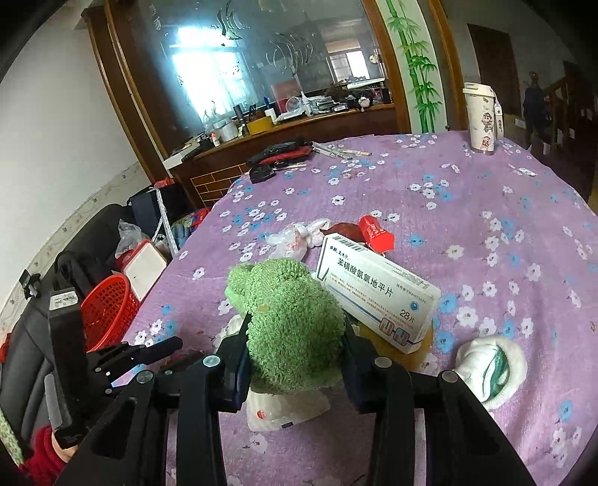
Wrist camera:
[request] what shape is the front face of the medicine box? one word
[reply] Rectangular
[request] I want the depth gap: how far behind the spot at (292, 322) is the crumpled white bag at (295, 239), in millimetres? Return JSON.
[reply] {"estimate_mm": 184}
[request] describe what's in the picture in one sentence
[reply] Black gripper jaws are at a fuzzy green object on a table with a purple floral cloth, with a white medicine box, a red wrapper, a patterned cup and other items around it.
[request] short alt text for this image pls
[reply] A gripper reaches for a fuzzy green object on a cluttered, flower-patterned tabletop.
